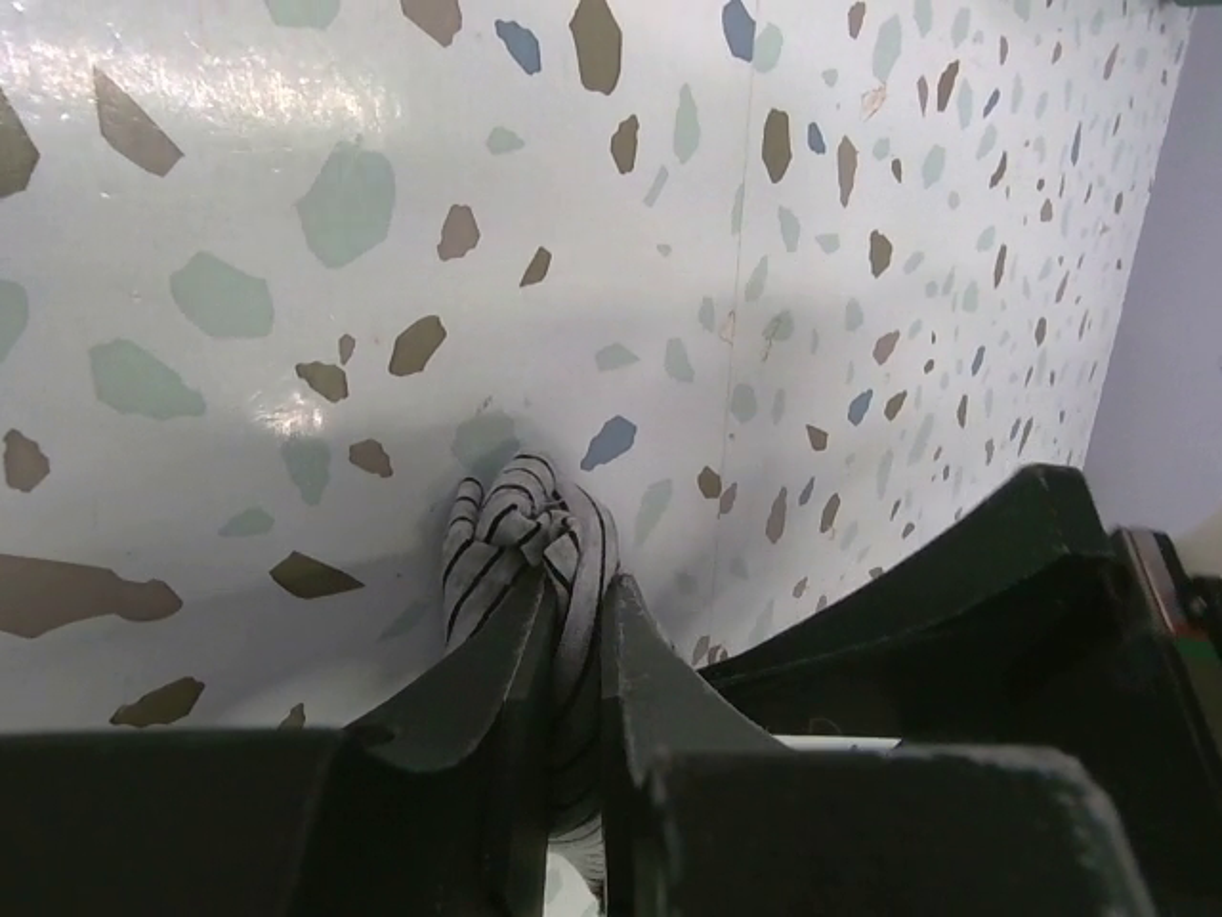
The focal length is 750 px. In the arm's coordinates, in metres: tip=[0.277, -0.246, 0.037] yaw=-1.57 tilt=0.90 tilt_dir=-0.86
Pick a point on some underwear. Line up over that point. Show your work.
Underwear: pixel (526, 545)
Spot straight below the gripper: (494, 544)
Error right in the picture ≈ -0.011 m (as if seen from straight overhead; perspective puts the point's pixel right of the landing spot)
Error up in the picture ≈ 0.011 m
Picture right, in the arm's axes = (cos(yaw), sin(yaw)) = (cos(-1.57), sin(-1.57)) = (0.001, -1.000)
Picture up, in the arm's axes = (-sin(yaw), cos(yaw)) = (1.000, 0.001)
Move = error right * picture right + error up * picture up = -0.011 * (0.001, -1.000) + 0.011 * (1.000, 0.001) = (0.011, 0.011) m
New position = tip + move = (0.277, -0.246) + (0.011, 0.011) = (0.288, -0.235) m
Distance to move = sqrt(0.011^2 + 0.011^2) = 0.016 m
Lined up before the move (within 0.02 m)? 0.016 < 0.02, so yes
